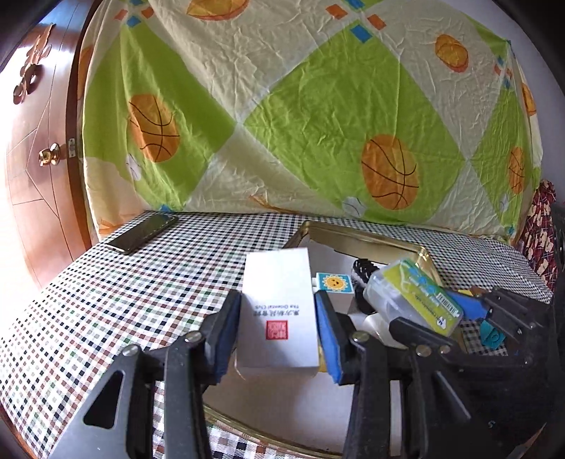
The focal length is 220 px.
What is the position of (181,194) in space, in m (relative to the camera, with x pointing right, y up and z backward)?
(-0.204, 0.102, -0.427)

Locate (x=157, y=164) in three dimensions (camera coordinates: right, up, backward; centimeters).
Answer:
(-25.3, 16.3, -38.9)

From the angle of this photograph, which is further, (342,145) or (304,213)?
(304,213)

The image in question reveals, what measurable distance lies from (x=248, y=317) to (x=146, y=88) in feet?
1.631

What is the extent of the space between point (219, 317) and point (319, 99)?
404 millimetres

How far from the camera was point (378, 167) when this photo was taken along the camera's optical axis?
0.390 m

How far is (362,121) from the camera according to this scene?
350 mm

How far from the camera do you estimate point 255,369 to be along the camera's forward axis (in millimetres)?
89

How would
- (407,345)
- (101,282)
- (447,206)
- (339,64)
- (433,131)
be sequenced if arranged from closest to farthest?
(407,345), (101,282), (339,64), (433,131), (447,206)

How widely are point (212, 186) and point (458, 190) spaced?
0.602 metres

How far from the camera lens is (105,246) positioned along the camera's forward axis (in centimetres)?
31.7

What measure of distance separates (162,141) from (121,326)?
37.0 centimetres

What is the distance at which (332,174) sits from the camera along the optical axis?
0.411 meters

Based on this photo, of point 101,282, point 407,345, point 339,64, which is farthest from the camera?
point 339,64

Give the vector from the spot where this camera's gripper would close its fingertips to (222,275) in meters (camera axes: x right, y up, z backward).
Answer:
(-0.071, -0.011, -0.148)

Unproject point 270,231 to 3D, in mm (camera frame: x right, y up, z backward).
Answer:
(-11, 20, -412)

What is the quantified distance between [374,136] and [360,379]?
43.2 centimetres

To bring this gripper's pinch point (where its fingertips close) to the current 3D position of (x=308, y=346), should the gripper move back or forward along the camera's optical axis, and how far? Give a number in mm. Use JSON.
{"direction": "back", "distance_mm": 37}

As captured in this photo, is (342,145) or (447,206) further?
(447,206)

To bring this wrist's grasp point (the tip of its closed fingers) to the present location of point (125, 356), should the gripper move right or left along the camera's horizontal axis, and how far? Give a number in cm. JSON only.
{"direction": "left", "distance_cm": 5.7}

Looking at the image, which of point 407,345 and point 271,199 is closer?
point 407,345

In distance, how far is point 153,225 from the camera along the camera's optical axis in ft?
1.280

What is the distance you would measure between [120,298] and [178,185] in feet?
0.919

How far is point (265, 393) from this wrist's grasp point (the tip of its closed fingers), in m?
0.079

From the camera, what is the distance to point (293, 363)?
0.088 meters

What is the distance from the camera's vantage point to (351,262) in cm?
31.2

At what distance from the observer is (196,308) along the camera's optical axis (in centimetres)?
22.0
